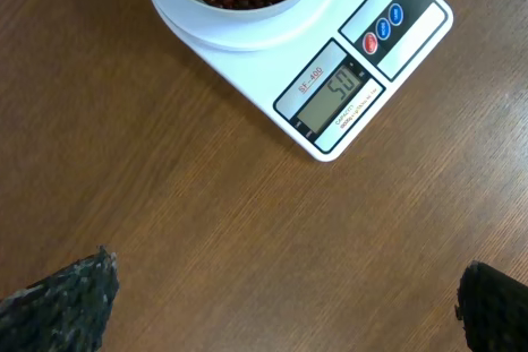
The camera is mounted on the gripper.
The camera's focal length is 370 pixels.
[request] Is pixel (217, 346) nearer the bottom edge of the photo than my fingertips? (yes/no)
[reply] Yes
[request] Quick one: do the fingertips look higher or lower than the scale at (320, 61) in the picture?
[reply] Lower
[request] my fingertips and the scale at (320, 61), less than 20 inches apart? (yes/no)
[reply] Yes
